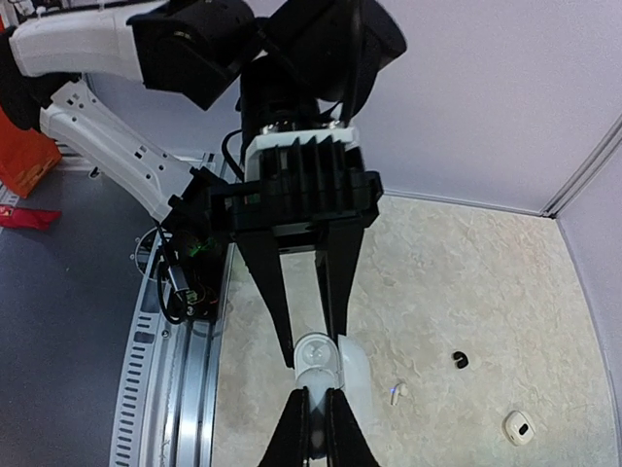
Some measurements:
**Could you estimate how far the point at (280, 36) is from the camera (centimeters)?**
Approx. 17.7 cm

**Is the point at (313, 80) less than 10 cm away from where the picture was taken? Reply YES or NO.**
NO

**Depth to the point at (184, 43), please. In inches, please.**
Approx. 6.8 in

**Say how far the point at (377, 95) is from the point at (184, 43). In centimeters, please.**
Approx. 36.6 cm

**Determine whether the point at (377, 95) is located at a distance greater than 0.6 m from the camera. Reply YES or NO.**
NO

